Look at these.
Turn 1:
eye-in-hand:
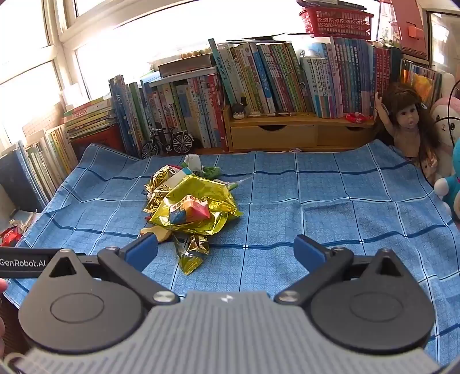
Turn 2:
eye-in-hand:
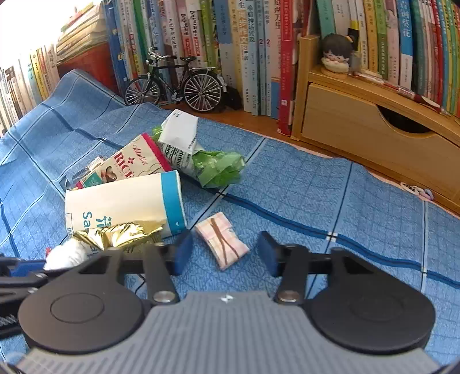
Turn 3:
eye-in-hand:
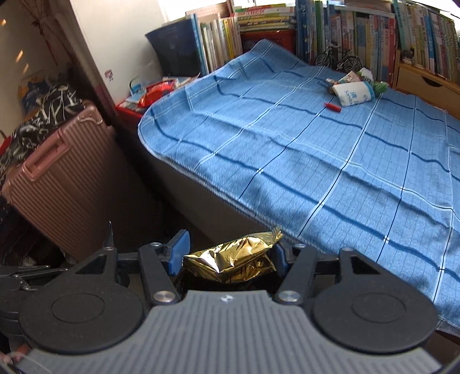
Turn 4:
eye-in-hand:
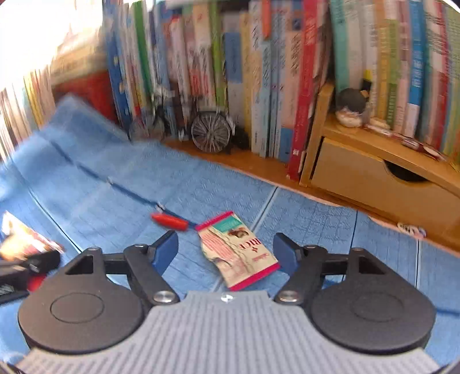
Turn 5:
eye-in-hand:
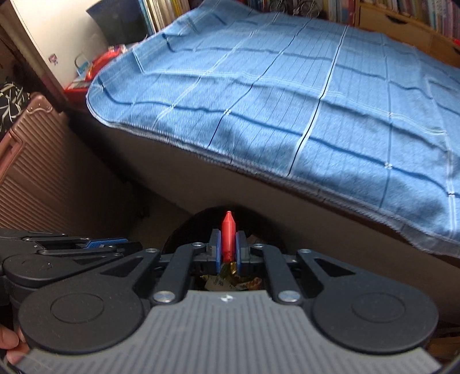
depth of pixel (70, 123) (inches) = 21
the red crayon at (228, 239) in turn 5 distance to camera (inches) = 5
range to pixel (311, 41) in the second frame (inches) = 7
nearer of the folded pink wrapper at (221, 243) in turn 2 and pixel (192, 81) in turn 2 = folded pink wrapper at (221, 243) in turn 2
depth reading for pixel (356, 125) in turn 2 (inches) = 8
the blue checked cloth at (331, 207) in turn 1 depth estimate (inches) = 15
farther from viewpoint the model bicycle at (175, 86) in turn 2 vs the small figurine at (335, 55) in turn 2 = model bicycle
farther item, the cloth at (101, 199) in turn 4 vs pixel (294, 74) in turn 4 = cloth at (101, 199) in turn 4
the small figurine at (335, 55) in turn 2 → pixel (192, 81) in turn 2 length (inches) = 8
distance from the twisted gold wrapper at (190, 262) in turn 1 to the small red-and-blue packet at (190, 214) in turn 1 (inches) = 3
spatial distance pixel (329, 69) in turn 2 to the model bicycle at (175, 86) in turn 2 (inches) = 9
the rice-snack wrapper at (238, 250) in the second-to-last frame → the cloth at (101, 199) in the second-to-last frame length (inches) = 8
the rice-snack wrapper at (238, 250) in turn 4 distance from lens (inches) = 8
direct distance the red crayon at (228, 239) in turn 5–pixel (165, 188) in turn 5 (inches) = 29
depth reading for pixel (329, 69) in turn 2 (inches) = 8
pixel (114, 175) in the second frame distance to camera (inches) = 7
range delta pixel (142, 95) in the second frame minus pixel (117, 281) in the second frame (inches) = 10
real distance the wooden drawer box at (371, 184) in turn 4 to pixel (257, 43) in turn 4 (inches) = 9
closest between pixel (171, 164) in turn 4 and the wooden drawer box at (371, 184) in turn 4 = wooden drawer box at (371, 184) in turn 4
